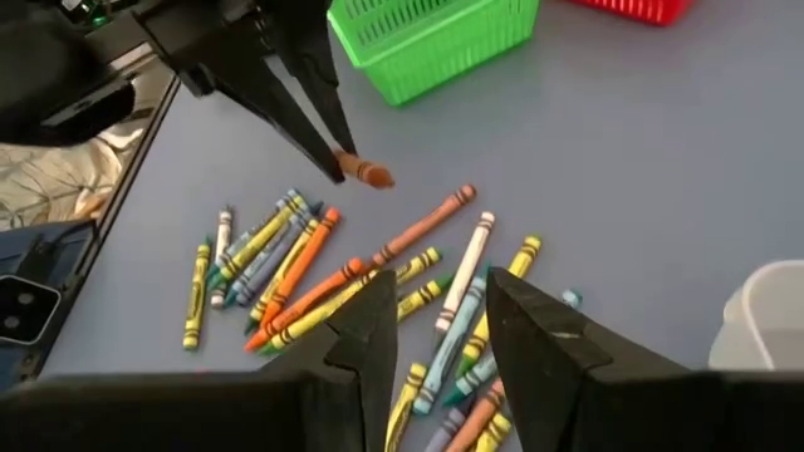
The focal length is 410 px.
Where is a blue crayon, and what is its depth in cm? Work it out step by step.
Position in the image: (445, 355)
Edge pixels: (419, 413), (483, 271)
Apparent span = √((483 - 419)² + (413 - 271)²) = 156 px
Actual span ≈ 8.4 cm
Distance = focal length × actual span / apparent span = 410 × 8.4 / 156 = 22.1 cm
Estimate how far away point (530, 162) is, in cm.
27.0
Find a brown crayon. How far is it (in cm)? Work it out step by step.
Position in the image: (465, 195)
Edge pixels: (372, 262), (474, 187)
Apparent span = √((474 - 372)² + (262 - 187)²) = 127 px
Actual span ≈ 8.2 cm
Distance = focal length × actual span / apparent span = 410 × 8.2 / 127 = 26.5 cm
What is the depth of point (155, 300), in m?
0.309
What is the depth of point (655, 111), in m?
0.261
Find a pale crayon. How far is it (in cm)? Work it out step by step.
Position in the image: (484, 226)
Edge pixels: (435, 343), (490, 213)
Apparent span = √((490 - 435)² + (343 - 213)²) = 141 px
Actual span ≈ 8.4 cm
Distance = focal length × actual span / apparent span = 410 × 8.4 / 141 = 24.4 cm
